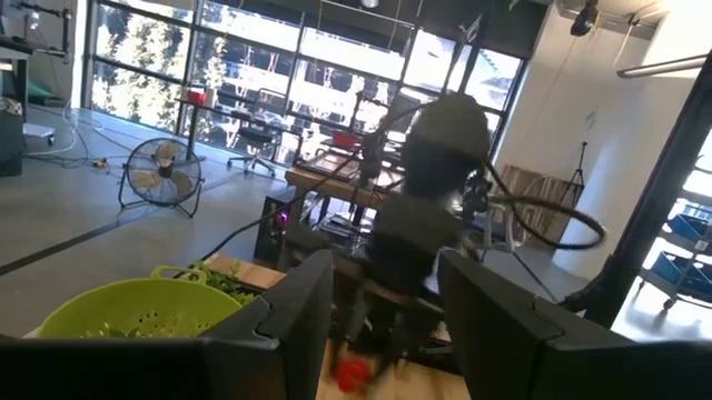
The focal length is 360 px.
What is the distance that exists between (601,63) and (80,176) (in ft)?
17.420

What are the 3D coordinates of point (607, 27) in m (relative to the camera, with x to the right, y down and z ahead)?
(2.596, -1.833, 3.698)

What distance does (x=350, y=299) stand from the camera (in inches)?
10.54

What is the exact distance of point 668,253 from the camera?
3.536 m

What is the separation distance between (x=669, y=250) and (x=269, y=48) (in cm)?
492.5

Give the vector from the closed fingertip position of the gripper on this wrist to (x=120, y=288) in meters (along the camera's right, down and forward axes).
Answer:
(-0.230, 0.060, 0.220)

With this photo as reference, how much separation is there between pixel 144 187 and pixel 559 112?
4183mm

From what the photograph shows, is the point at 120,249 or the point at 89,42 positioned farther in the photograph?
the point at 89,42

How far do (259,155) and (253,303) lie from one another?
490.9 cm

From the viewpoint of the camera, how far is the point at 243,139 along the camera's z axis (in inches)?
186.29

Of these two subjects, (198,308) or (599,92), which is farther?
(599,92)

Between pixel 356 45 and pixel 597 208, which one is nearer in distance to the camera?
pixel 597 208

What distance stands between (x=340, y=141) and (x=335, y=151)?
0.112 metres

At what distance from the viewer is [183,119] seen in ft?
15.354

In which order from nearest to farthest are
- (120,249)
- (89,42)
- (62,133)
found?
(120,249), (62,133), (89,42)

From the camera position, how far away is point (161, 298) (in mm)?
352

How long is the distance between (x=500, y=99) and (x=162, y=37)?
4241 millimetres

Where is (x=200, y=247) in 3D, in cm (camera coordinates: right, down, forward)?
(-117.4, 32.8, 267.4)

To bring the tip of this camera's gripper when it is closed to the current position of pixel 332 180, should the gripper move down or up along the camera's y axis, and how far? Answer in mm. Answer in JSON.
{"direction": "up", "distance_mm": 143}

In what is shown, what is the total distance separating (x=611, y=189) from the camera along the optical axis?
143.21 inches

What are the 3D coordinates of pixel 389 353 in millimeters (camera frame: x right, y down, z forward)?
(23, 110, 261)

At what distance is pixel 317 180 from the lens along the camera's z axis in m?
1.898

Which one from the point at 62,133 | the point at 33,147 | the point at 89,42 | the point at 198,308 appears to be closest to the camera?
the point at 198,308

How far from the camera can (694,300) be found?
338.0 cm

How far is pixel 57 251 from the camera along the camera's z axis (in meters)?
2.168

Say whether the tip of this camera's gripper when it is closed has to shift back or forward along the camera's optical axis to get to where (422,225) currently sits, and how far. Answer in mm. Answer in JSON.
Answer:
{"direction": "forward", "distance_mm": 142}

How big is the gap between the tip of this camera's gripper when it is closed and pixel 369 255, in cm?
16.3
